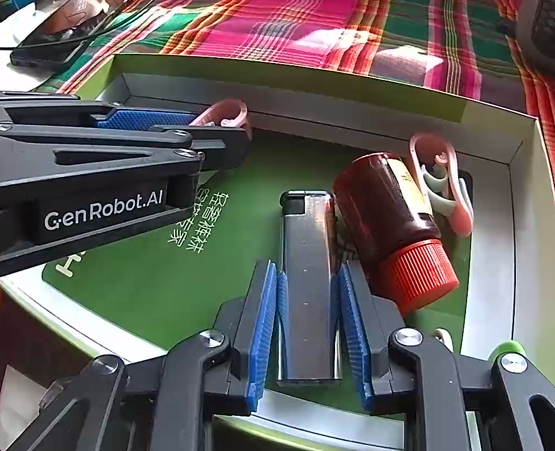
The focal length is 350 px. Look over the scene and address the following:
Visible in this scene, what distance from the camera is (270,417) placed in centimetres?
10.9

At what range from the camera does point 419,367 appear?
0.069 m

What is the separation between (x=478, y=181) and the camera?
149 mm

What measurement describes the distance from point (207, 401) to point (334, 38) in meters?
0.240

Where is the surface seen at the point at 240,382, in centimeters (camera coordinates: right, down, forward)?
(-0.9, 3.6, 7.3)

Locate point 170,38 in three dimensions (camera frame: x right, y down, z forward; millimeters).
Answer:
(-89, -146, 240)

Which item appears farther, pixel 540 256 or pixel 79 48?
pixel 79 48

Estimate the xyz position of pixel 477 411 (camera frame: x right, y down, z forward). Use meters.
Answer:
(0.046, 0.046, 0.065)

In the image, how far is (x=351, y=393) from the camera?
111 mm

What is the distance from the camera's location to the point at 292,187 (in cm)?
15.8

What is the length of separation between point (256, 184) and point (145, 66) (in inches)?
4.04

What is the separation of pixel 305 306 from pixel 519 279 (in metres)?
0.091

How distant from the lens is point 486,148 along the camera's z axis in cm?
14.8

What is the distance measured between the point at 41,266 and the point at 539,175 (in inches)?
9.22

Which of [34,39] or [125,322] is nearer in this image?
[125,322]

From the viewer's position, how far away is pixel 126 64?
18.3cm

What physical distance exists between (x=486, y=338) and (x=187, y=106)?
192 millimetres

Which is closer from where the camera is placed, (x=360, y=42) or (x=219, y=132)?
(x=219, y=132)

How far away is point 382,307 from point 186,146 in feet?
0.247

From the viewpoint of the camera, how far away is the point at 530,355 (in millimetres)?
94

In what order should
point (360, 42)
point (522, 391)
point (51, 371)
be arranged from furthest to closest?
1. point (360, 42)
2. point (51, 371)
3. point (522, 391)

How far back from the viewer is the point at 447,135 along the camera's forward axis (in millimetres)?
150

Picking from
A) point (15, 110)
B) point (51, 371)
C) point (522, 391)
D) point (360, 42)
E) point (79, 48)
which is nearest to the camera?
point (522, 391)
